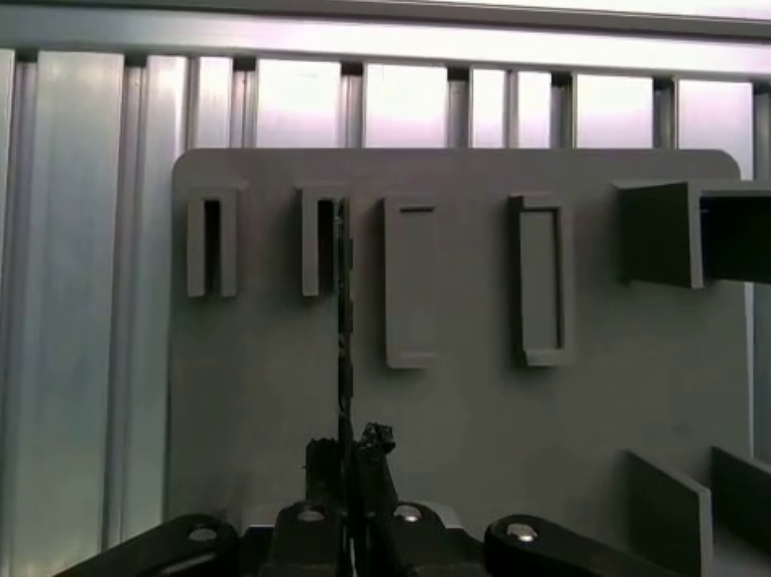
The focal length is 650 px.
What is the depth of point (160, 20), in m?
0.233
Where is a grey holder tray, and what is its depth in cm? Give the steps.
Location: (552, 356)
Endpoints: (172, 359), (746, 362)
Size in the image = √((746 - 172)² + (362 - 359)²) = 574 px
Physical size ≈ 20.6 cm
Depth = focal length · physical size / size in the image = 650 · 20.6 / 574 = 23.3 cm
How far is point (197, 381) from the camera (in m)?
0.223
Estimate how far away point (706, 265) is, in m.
0.232
